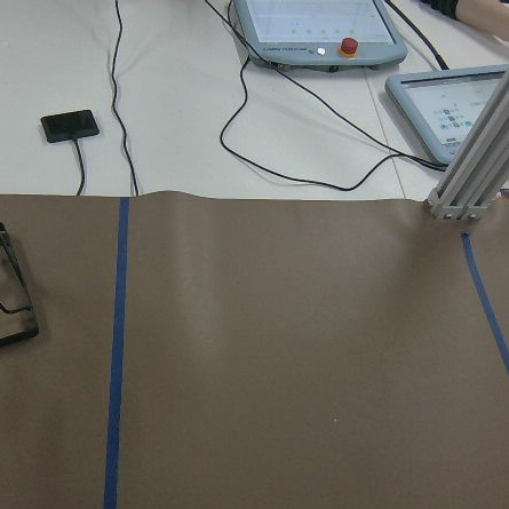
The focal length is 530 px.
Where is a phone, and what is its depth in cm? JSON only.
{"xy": [74, 125], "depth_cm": 77.7}
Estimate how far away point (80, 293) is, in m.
0.525
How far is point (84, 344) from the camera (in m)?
0.497
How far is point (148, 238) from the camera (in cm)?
57.3
